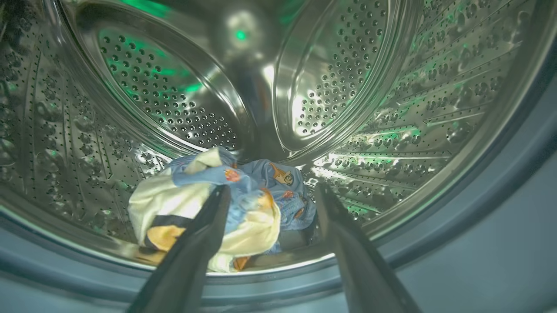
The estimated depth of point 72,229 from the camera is 14.5 cm.
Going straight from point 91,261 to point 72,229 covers 2.7 cm.
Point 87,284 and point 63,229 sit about 4.1 cm from each other.
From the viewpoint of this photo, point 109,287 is 14.1 cm away.
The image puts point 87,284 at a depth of 13.5 cm.
